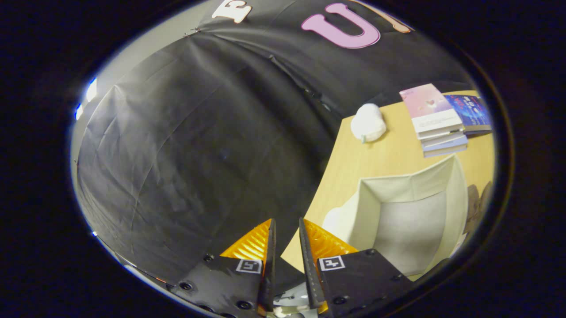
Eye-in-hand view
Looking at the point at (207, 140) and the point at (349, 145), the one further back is the point at (349, 145).
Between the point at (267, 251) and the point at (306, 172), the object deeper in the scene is the point at (306, 172).
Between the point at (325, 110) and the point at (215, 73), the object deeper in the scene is the point at (325, 110).
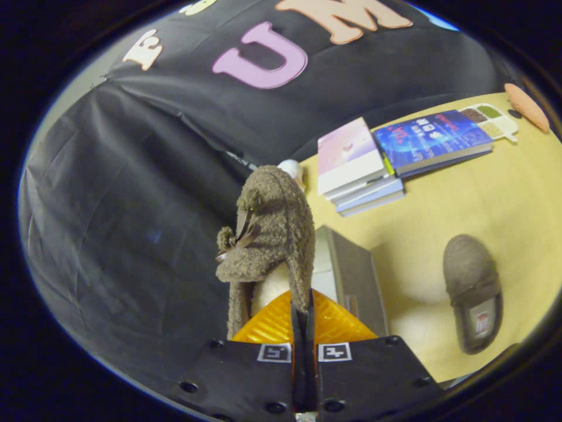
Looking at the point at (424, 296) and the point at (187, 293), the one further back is the point at (187, 293).
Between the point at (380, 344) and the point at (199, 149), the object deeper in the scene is the point at (199, 149).
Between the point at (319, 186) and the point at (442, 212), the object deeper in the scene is the point at (319, 186).
